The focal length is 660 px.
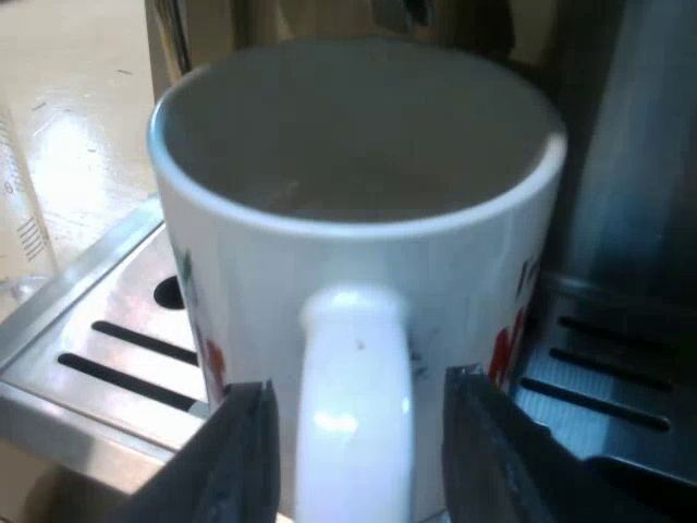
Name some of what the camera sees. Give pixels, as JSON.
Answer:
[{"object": "white round mug", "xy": [359, 196]}]

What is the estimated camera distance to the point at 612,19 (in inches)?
6.80

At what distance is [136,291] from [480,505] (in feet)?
0.56

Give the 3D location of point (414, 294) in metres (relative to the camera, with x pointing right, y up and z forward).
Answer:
(0.010, -0.004, 0.120)

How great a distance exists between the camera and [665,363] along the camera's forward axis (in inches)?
8.25

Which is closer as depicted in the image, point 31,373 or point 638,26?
point 638,26

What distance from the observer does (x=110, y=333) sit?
0.22m

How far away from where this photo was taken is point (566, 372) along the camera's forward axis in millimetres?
207

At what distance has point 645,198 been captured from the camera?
0.666 ft

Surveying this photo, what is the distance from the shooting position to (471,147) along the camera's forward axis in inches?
6.68

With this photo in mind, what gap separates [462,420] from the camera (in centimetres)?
10.7

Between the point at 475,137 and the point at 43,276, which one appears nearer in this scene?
the point at 475,137

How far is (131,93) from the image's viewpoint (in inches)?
18.64

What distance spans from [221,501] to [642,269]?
6.73 inches

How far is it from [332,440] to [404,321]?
0.03 metres

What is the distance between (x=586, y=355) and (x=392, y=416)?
13.7 cm

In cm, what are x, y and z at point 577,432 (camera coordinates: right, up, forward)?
(6.2, -4.5, 19.1)

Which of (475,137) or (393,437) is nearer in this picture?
(393,437)
